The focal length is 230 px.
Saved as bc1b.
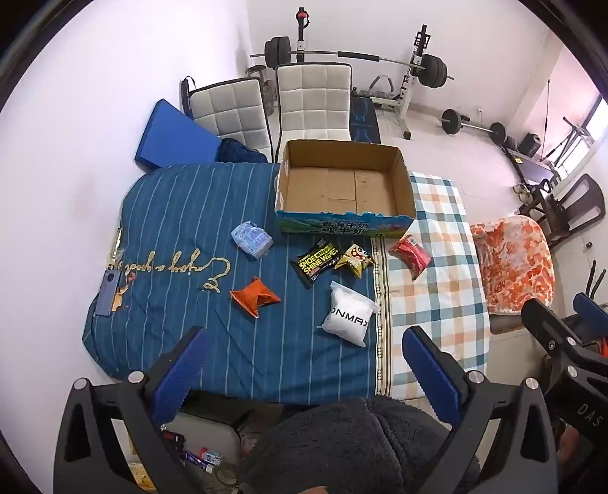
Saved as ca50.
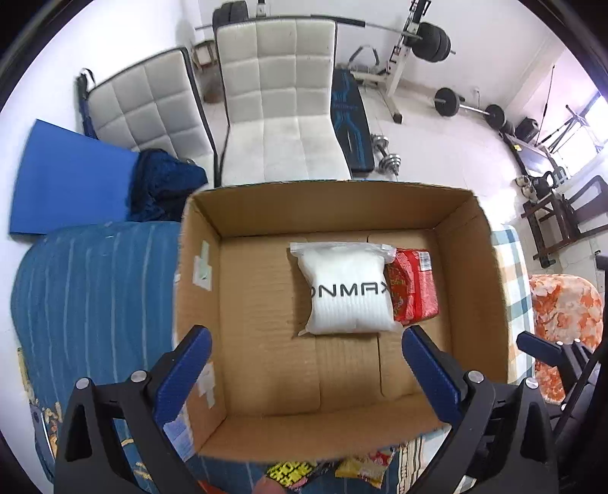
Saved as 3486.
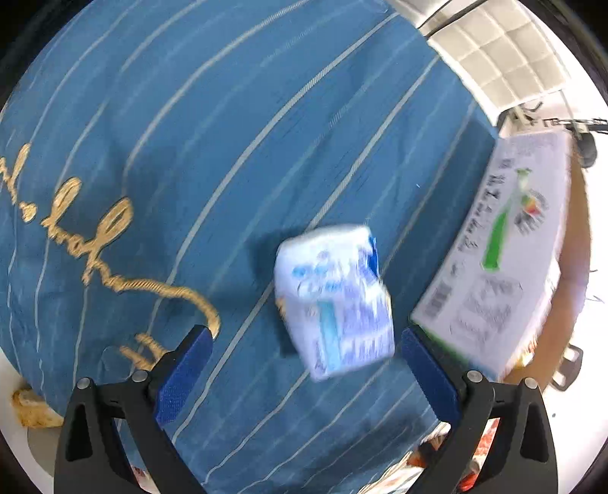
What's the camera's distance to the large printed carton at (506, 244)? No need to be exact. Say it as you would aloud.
thirteen centimetres
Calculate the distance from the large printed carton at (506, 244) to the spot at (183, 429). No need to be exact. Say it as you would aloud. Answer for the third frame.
thirty-two centimetres
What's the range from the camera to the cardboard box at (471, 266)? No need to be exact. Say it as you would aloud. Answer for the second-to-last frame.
twenty-five centimetres
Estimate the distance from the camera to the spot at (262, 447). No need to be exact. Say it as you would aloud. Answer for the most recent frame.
seventeen centimetres
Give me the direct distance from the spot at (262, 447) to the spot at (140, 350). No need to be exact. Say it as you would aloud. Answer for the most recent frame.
fifteen centimetres
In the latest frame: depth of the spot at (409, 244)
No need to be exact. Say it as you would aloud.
seventeen centimetres
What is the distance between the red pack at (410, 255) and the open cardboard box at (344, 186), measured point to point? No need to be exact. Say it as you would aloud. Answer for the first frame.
twenty-eight centimetres
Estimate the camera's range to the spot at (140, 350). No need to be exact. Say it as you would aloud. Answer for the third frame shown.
thirteen centimetres
